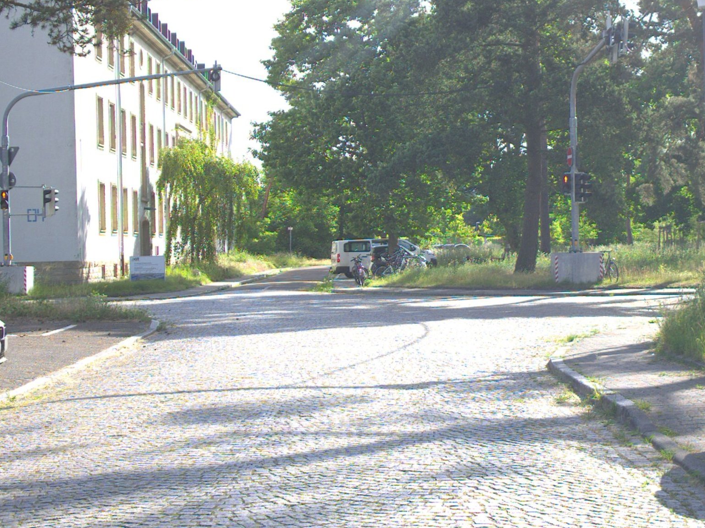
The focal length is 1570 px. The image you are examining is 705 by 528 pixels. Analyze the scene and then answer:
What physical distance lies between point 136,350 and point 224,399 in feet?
30.0

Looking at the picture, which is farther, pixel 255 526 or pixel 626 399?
pixel 626 399

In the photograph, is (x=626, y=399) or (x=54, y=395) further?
(x=54, y=395)

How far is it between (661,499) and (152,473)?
349 centimetres

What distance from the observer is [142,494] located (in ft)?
32.1

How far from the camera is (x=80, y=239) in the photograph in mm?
58887

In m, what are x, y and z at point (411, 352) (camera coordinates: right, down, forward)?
(0.82, 1.23, 21.86)

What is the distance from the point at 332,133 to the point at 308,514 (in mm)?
60073

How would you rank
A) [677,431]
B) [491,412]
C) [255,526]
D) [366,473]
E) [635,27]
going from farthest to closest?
[635,27] → [491,412] → [677,431] → [366,473] → [255,526]

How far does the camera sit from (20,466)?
11.4 m

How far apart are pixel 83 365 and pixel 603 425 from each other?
9.81 metres

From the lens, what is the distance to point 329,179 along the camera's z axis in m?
66.6

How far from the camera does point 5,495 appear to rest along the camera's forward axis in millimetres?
10003

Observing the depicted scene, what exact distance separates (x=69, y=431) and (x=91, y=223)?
151ft

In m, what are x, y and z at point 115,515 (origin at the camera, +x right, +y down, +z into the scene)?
(-1.37, 1.45, 9.12)

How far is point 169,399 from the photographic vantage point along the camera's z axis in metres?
16.0

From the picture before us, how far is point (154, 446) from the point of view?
12.2m

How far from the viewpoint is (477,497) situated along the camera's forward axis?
950 cm

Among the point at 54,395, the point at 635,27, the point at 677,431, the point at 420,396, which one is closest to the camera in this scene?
the point at 677,431

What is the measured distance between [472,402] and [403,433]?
243cm

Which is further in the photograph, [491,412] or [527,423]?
[491,412]

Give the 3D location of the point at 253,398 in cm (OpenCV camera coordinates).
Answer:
(-100, 135, 1582)

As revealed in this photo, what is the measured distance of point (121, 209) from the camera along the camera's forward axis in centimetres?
6517
